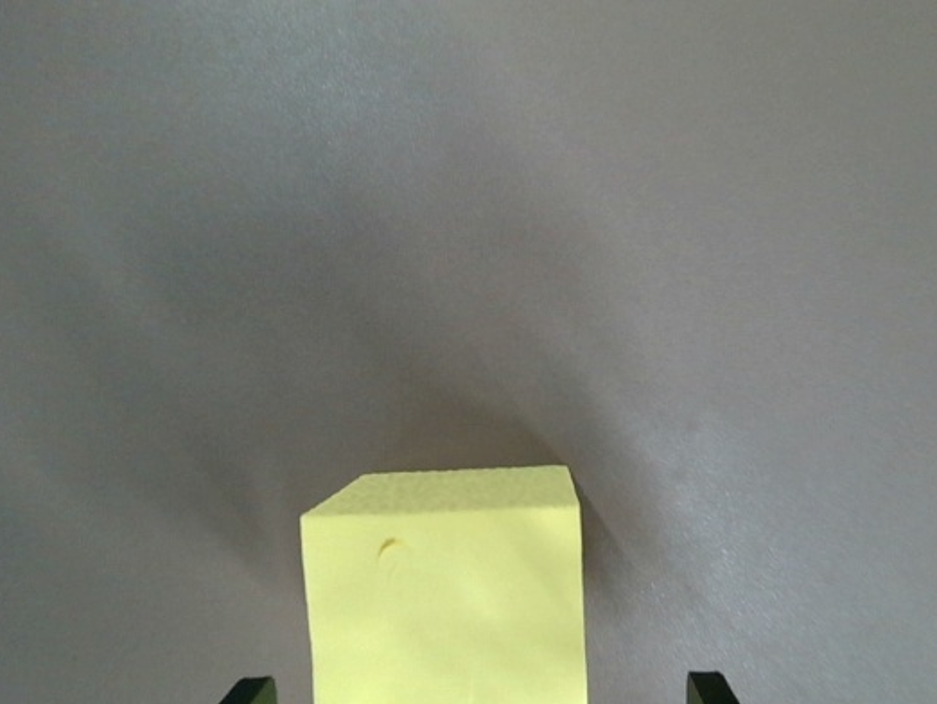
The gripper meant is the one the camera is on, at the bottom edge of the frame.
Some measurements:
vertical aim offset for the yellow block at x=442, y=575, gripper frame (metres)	up by 0.031
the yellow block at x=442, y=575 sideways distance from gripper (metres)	left by 0.008
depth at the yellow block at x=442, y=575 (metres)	0.149
